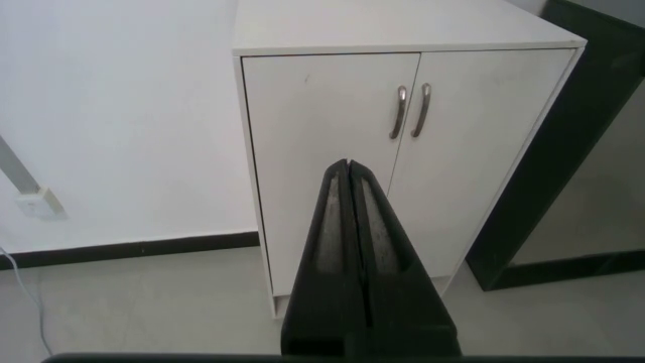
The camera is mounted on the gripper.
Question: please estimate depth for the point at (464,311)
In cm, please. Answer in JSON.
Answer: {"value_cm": 99.9}

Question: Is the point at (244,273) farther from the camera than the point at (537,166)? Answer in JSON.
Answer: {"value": true}

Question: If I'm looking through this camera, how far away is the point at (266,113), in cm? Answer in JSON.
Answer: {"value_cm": 45.9}

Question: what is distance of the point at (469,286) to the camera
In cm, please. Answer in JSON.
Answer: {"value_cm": 105.3}

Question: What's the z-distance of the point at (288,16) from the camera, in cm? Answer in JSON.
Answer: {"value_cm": 48.3}

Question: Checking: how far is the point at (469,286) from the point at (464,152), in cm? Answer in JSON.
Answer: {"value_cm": 64.3}

